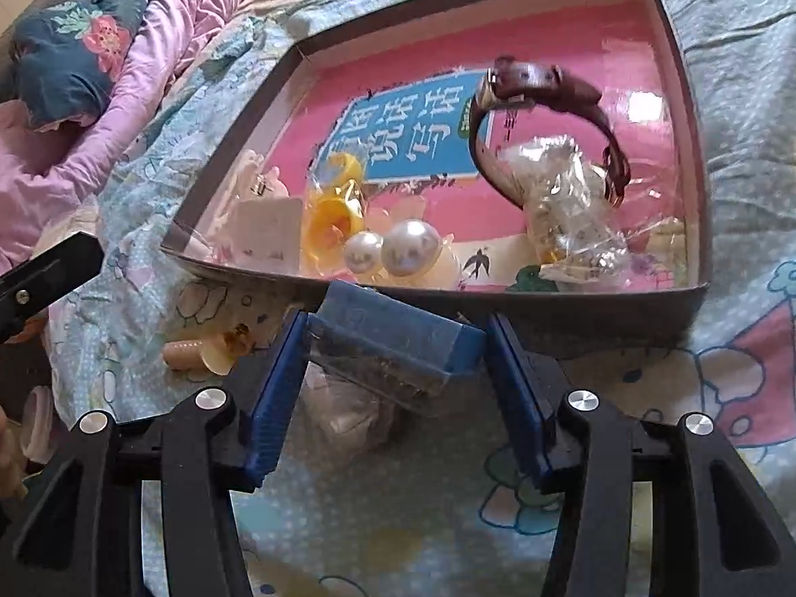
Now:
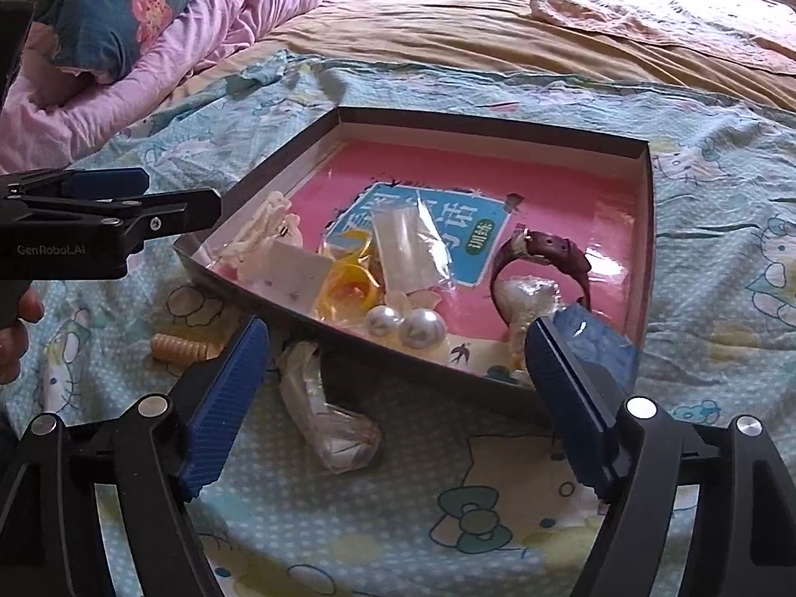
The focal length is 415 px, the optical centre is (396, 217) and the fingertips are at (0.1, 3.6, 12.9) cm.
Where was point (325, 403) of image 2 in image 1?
[322, 374]
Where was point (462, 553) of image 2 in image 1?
[522, 536]
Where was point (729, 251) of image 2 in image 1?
[778, 47]
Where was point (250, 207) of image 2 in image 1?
[228, 178]
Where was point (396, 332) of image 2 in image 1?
[380, 260]
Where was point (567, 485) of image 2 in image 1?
[652, 412]
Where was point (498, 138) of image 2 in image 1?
[472, 5]
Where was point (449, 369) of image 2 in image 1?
[462, 292]
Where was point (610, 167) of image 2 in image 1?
out of view
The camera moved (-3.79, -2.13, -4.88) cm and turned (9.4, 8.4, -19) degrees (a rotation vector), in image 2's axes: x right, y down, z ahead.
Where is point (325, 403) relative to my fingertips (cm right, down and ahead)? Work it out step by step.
In image 1: (322, 374)
Lens distortion: large, but it has little effect on this depth
Without the rotation = (322, 374) rotated by (-9.4, -8.4, 19) degrees = (183, 418)
Shift in x = 183 − 325 = -142 px
Pixels from centre = 183 − 396 = -213 px
Depth = (focal length × move right − pixels from centre × move ahead) / shift = (415 × (-3.79) − (-213) × (-4.88)) / (-142) = (-1572.85 − 1039.44) / (-142) = -2612.29 / (-142) = 18.4 cm
Right of the camera ≈ -3.4 cm
Down from the camera ≈ 9.0 cm
From the fingertips = (right, down, depth) − fingertips = (-3.4, 9.0, 18.4) − (0.1, 3.6, 12.9) = (-3.5, 5.4, 5.5) cm
If I closed now, would that point be between the fingertips? no
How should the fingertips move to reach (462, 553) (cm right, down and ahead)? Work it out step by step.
In image 1: (522, 536)
Lens distortion: too large to triangulate
Depth by eye ≈ 13.0 cm
Right of the camera ≈ 2.8 cm
Down from the camera ≈ 14.2 cm
From the fingertips = (right, down, depth) − fingertips = (2.8, 14.2, 13.0) − (0.1, 3.6, 12.9) = (2.7, 10.6, 0.1) cm
If I closed now, would that point be between the fingertips? no
